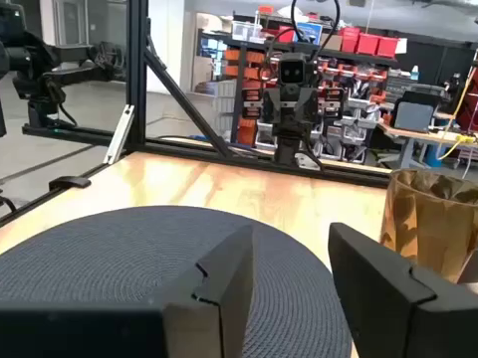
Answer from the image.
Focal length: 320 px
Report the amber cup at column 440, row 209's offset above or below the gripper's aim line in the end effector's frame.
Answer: 5.3 centimeters down
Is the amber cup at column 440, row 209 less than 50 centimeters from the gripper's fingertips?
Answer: yes
